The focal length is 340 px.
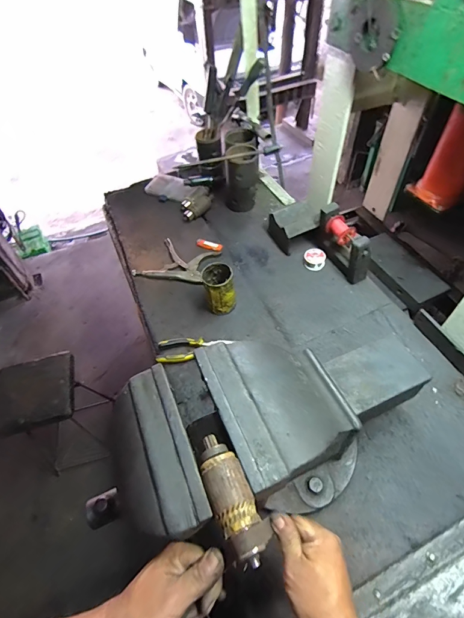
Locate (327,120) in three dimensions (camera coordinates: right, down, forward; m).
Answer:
(0.284, -0.566, 0.998)

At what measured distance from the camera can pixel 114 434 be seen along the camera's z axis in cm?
47.3

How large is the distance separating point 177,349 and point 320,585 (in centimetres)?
52.1

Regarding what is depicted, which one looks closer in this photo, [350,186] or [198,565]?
[198,565]

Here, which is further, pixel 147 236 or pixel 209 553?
pixel 147 236

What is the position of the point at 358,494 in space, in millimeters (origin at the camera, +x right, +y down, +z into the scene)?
(223, 326, 605)

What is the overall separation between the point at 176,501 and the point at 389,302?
0.685 m

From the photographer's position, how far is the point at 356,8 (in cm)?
73.6

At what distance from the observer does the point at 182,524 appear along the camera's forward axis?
14.18 inches

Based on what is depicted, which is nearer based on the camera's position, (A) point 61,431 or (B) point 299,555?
(B) point 299,555

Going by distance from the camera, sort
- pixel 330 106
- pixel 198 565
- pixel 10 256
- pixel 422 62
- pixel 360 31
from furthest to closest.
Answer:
pixel 10 256 > pixel 330 106 > pixel 360 31 > pixel 422 62 > pixel 198 565

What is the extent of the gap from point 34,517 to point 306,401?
1.435 metres

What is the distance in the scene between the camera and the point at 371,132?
2.146 metres

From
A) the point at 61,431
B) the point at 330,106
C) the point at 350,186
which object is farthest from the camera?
the point at 350,186

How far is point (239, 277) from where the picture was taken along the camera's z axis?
93.6 cm

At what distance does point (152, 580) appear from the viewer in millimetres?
351

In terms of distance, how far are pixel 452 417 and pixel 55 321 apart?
188.0 cm

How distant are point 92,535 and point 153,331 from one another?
1.069m

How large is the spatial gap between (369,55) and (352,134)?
1721mm

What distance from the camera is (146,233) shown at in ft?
3.503

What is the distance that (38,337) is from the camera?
1821 mm

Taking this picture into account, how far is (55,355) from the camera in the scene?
3.907 feet

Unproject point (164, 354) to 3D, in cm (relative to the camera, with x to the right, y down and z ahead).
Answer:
(-15.7, 10.4, 79.6)
